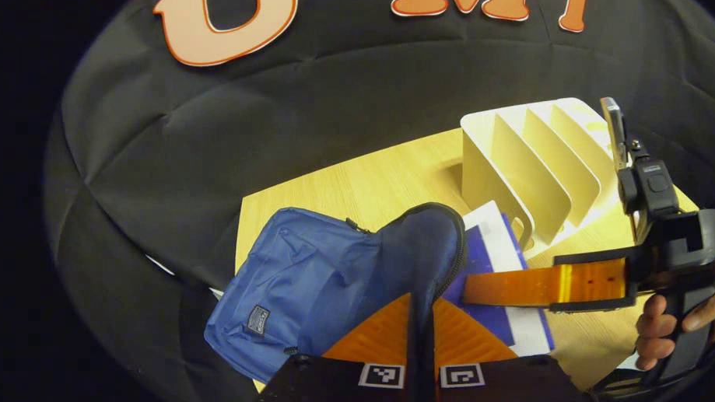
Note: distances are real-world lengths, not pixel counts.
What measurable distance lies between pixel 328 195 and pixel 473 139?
0.36 meters

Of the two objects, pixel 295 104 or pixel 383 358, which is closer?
pixel 383 358

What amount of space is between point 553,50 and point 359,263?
2.677 ft

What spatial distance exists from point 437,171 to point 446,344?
0.53 meters

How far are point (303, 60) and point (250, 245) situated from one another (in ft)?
1.53

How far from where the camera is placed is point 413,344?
87 mm

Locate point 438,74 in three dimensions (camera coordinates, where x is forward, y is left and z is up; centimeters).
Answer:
(48.2, -17.1, 33.4)

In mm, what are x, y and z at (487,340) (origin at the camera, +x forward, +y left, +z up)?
(79, -50, -69)

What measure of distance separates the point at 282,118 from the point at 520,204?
1.655 ft

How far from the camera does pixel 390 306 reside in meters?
0.12

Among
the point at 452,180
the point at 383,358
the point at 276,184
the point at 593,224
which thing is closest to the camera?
the point at 383,358

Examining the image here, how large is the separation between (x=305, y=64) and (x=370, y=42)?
13.8cm

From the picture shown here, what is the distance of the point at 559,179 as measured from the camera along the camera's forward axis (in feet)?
1.18

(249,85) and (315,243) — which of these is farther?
(249,85)

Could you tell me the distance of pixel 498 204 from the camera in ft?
1.16

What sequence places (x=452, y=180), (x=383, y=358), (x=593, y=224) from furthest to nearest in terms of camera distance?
(x=452, y=180), (x=593, y=224), (x=383, y=358)

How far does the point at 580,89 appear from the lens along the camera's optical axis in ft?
1.80

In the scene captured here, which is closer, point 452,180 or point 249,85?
point 249,85

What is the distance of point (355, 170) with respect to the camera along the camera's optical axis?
629 millimetres

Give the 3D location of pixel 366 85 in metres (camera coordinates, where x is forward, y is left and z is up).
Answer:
(0.488, -0.009, 0.282)

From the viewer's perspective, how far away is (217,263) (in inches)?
26.33

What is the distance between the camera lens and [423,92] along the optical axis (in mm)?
525

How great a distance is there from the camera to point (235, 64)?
14.94 inches
